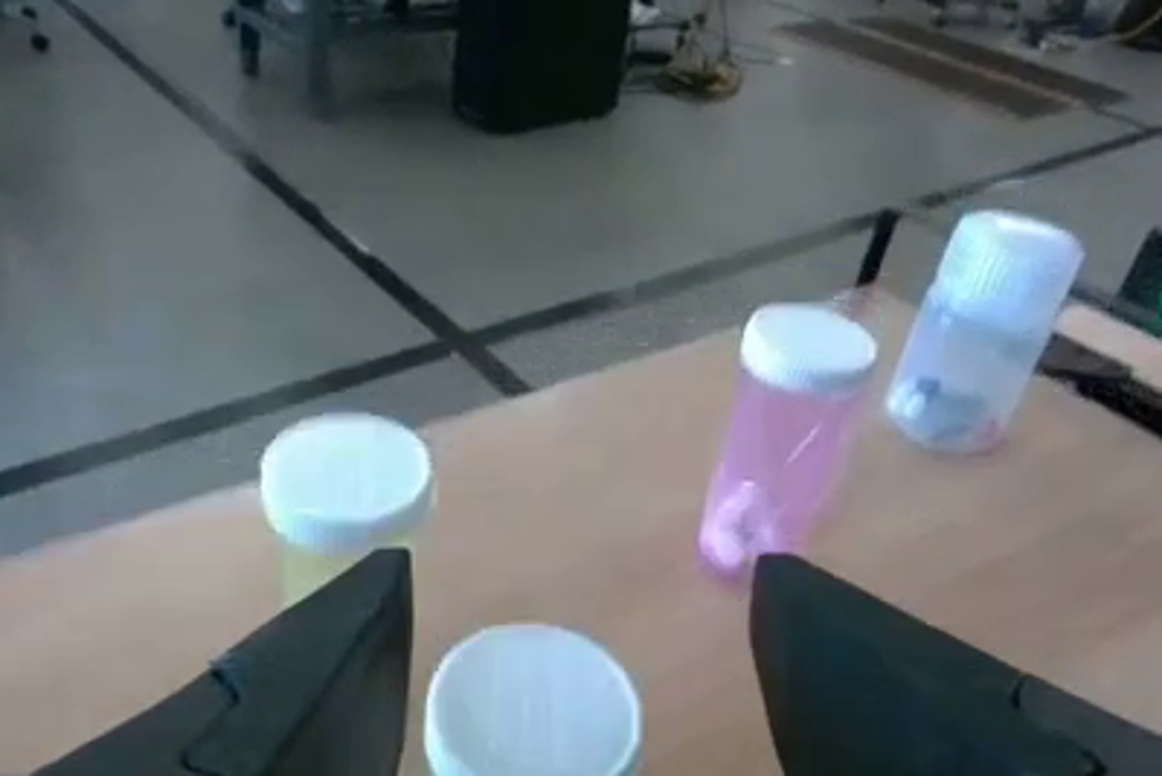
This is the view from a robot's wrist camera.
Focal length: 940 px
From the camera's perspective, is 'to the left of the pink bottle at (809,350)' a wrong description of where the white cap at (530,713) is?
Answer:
no
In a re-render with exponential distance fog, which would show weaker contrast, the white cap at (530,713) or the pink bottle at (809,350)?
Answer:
the pink bottle
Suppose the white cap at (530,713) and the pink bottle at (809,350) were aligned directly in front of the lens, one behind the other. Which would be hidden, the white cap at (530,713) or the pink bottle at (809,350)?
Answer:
the pink bottle
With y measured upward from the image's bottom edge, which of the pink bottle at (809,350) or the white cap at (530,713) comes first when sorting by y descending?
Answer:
the pink bottle
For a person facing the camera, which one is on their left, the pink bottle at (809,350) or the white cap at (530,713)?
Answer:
the pink bottle
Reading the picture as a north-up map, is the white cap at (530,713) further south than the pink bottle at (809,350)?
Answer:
yes
